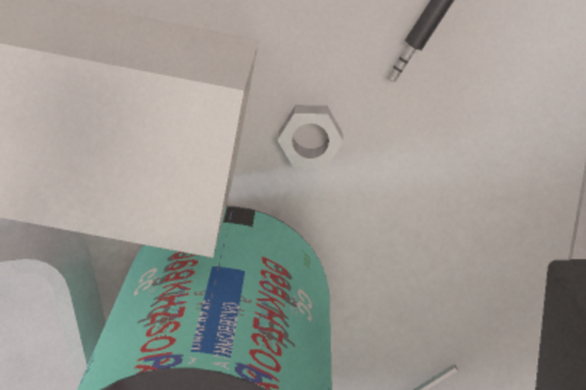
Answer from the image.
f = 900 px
In the left-right direction, the nut is displaced from the claw by 0.02 m to the right.
In the photo, the driver bit is found to the right of the gripper.
The along-axis distance from the fingertips to the can works out to 0.10 m.
The hand-frame displacement from the fingertips to the plug is 0.06 m to the right, 0.00 m up and 0.19 m forward.
For alignment with the can, the direction of travel is left.
For the arm to point straight at the can, its up/down shift in the gripper's own frame is 0.07 m down.
To line the gripper up with the driver bit in its own frame, it must move 0.14 m down.
